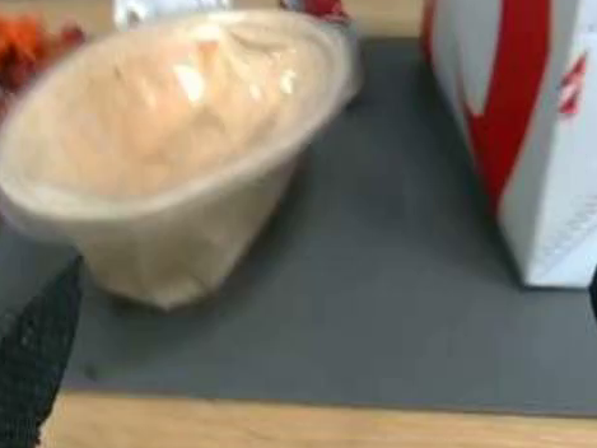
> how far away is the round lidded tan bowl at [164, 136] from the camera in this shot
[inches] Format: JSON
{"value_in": 13.8}
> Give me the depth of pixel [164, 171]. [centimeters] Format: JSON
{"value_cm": 31.8}
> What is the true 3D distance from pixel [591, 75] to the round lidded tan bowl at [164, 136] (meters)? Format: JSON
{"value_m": 0.217}
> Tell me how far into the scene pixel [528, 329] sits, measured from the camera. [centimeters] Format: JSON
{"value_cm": 27.6}
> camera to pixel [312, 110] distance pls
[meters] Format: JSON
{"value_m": 0.291}
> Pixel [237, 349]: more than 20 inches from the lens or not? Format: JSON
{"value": false}
